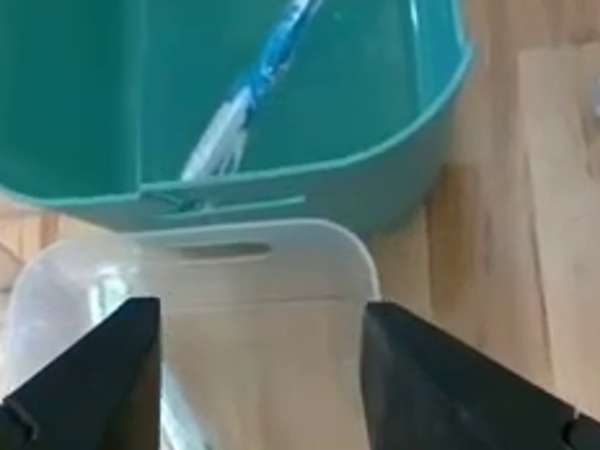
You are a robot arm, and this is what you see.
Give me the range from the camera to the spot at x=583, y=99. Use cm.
37.9

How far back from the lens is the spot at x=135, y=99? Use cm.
42.1

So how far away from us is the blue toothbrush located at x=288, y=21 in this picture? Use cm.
41.2

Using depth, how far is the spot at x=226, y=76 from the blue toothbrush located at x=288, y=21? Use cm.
4.0

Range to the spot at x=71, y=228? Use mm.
412

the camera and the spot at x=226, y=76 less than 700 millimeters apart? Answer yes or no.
yes

